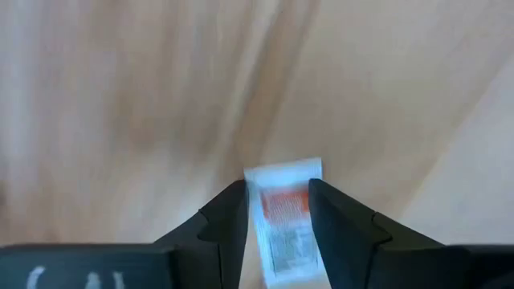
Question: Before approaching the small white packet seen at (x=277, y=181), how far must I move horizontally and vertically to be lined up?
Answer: left by 3 mm / up by 8 mm

